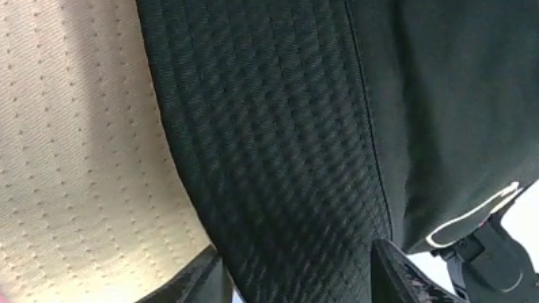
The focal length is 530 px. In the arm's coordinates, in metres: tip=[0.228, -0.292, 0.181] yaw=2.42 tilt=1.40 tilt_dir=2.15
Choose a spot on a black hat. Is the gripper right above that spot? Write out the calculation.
Black hat: pixel (274, 64)
Where the gripper would land: (286, 251)
Offset right in the picture ≈ 0.042 m (measured parallel to the ground, though from here the point appears left of the landing spot)
Offset up in the picture ≈ 0.028 m
Picture right, in the arm's axes = (cos(yaw), sin(yaw)) = (cos(2.42), sin(2.42)) = (-0.751, 0.661)
Picture up, in the arm's axes = (-sin(yaw), cos(yaw)) = (-0.661, -0.751)
Move = offset right · picture right + offset up · picture up = 0.042 · (-0.751, 0.661) + 0.028 · (-0.661, -0.751) = (-0.050, 0.007) m
New position = tip + move = (0.228, -0.292) + (-0.050, 0.007) = (0.178, -0.285) m
Length of the move = √((-0.050)² + 0.007²) = 0.050 m
Lined up (within 0.02 m)? 0.050 ≥ 0.02, so no
